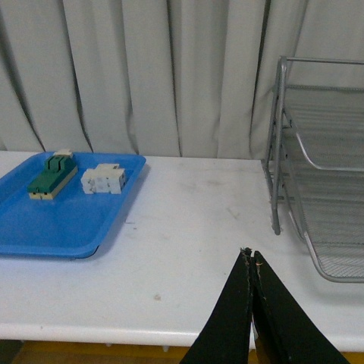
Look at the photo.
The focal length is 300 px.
Question: The white block at (102,179) less wide than 10 cm? Format: JSON
Answer: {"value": true}

